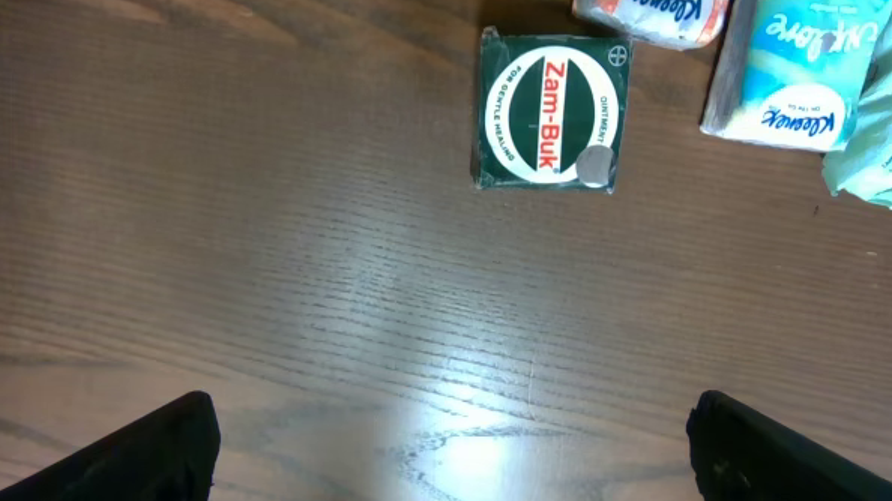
> Determine the vertical component, in the gripper camera image, of the green packet's offset from the gripper's pointing line. Say it as you would aloud.
up four centimetres
> what correction lines the end effector up with the teal pack seen at (876, 171)? horizontal and vertical
Say it as you would aloud.
right eighteen centimetres; up one centimetre
> Determine whether the green packet is positioned to the right of the gripper in the frame. Reply YES or NO.
YES
> How far past the fingertips, in the pointing direction, is the teal pack seen at (876, 171)? Say it as you would aloud.
twelve centimetres
